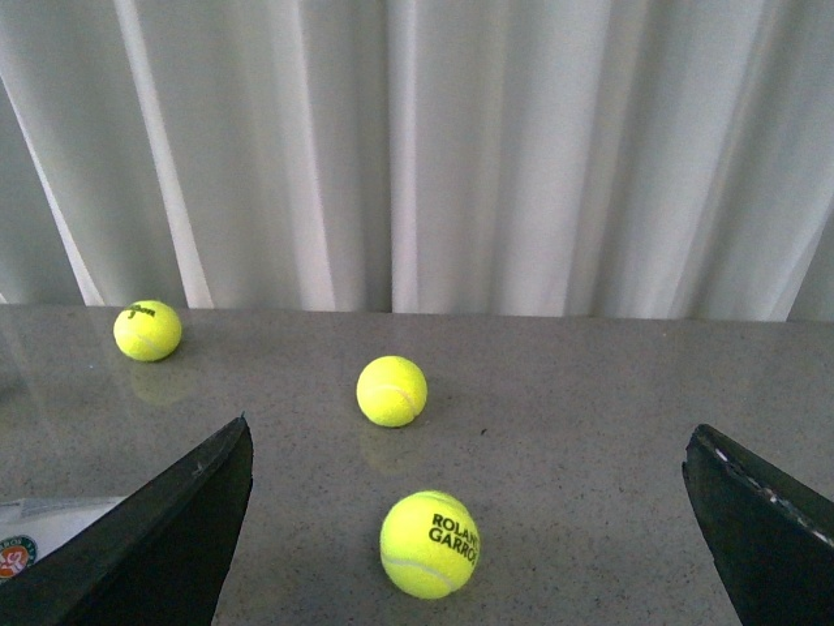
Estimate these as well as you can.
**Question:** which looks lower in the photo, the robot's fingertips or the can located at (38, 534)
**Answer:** The can located at (38, 534)

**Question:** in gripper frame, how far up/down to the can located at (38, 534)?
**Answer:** Down 0.270 meters

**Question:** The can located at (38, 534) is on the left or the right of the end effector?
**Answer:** Left

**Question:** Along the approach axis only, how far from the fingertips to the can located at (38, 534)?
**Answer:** About 0.182 meters

